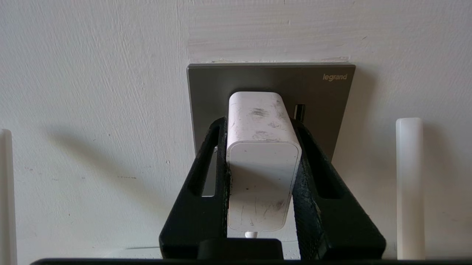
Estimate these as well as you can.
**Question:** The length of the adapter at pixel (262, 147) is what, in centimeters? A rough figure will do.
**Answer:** Approximately 7 cm.

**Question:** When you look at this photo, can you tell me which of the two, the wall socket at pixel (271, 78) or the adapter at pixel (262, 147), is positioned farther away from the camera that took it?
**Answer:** The wall socket, I'd say.

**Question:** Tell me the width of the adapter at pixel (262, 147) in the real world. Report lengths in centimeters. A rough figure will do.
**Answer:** I'd say 3 cm.

